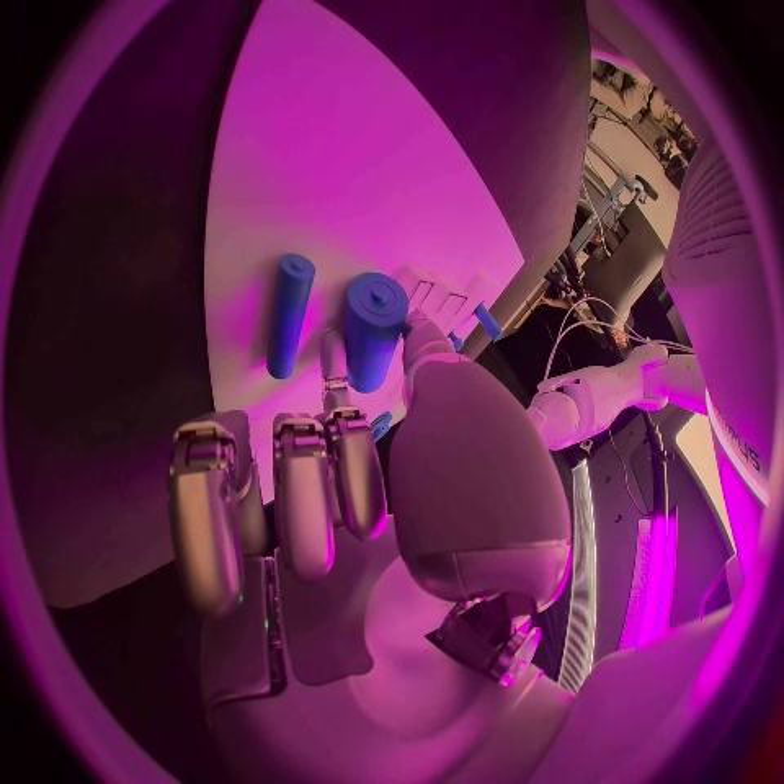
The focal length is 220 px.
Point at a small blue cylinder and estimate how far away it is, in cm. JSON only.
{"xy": [294, 273], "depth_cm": 7.0}
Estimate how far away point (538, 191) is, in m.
0.158
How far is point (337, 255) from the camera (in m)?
0.091
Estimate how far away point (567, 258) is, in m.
0.516
